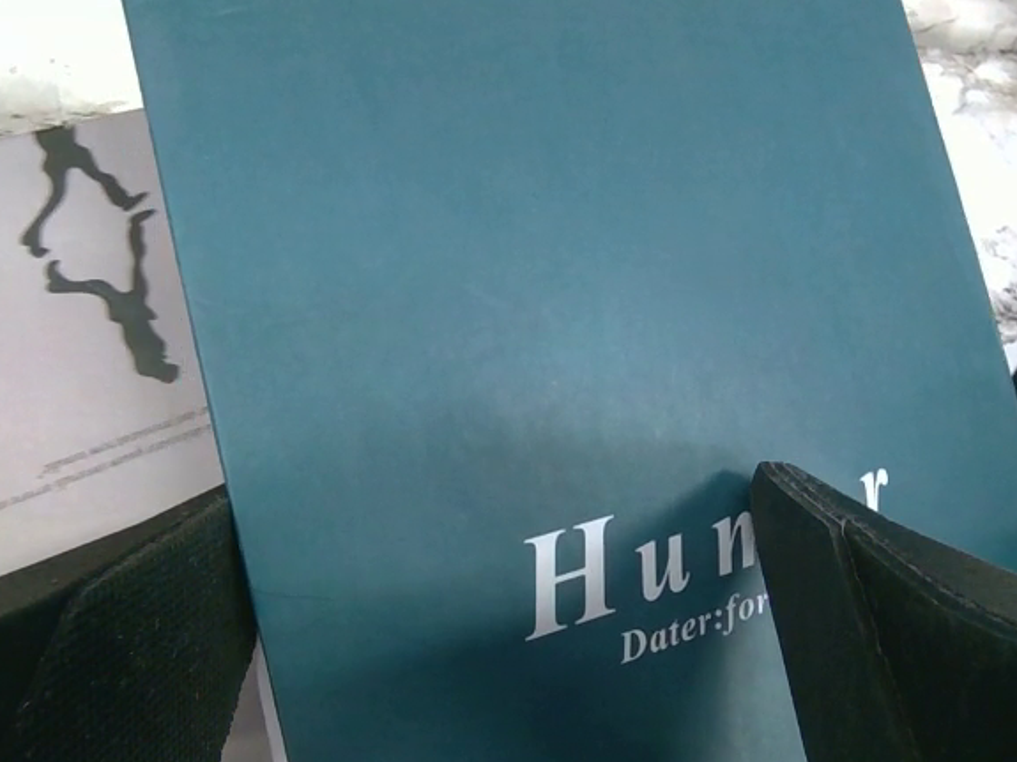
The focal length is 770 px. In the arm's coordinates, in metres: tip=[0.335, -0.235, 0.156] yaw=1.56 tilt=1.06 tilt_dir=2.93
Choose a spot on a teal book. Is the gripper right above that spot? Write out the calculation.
Teal book: pixel (584, 276)
Where the gripper would land: (519, 479)
Gap right in the image: about 0.010 m
Gap up in the image: about 0.038 m
Image right, in the arm's axes = (cos(yaw), sin(yaw)) = (cos(1.56), sin(1.56)) = (0.011, 1.000)
Image up, in the arm's axes = (-sin(yaw), cos(yaw)) = (-1.000, 0.011)
Move = gap right * image right + gap up * image up = 0.010 * (0.011, 1.000) + 0.038 * (-1.000, 0.011) = (-0.038, 0.010) m
New position = tip + move = (0.335, -0.235) + (-0.038, 0.010) = (0.297, -0.225) m
Distance to move = sqrt((-0.038)^2 + 0.010^2) = 0.039 m
Lined up (within 0.02 m)? 0.039 >= 0.02, so no
